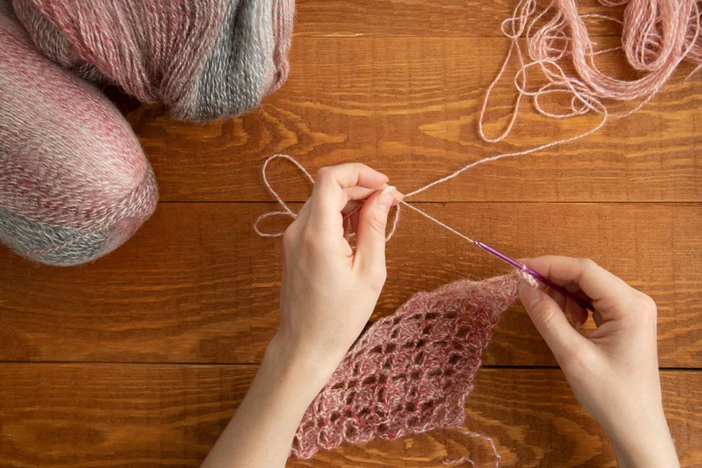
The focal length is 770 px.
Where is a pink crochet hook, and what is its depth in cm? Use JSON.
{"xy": [535, 275], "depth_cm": 53.4}
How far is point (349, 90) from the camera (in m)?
0.584
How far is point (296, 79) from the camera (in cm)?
58.6
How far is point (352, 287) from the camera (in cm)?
48.3
